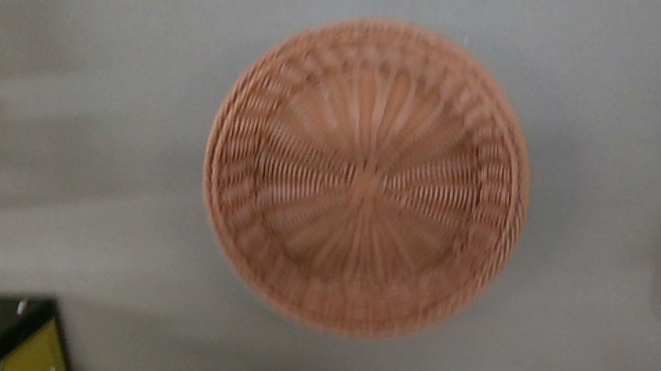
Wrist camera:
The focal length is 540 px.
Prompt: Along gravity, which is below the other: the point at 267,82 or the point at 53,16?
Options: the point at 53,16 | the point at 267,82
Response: the point at 53,16

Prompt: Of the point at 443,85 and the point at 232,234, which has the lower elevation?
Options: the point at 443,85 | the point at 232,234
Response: the point at 443,85

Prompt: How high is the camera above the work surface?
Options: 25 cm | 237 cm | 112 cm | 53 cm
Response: 53 cm

